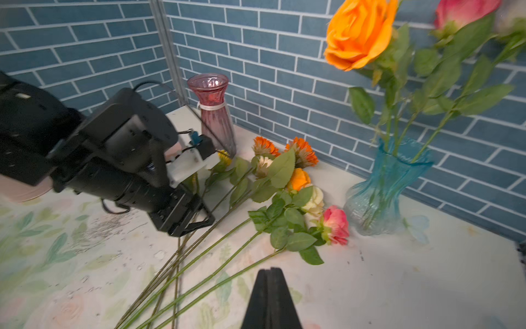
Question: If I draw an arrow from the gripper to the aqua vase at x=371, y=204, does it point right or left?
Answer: right

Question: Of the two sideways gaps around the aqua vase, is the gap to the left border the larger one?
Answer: yes

